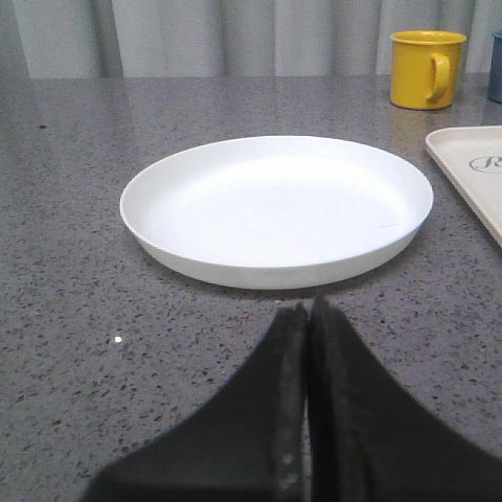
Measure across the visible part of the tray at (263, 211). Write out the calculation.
Physical span: about 17.0 cm
Edge pixels: (120, 212), (429, 212)
Span in the image = 429 - 120 = 309 px
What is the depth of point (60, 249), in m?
0.287
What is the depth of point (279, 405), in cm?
7.6
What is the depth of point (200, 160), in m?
0.373
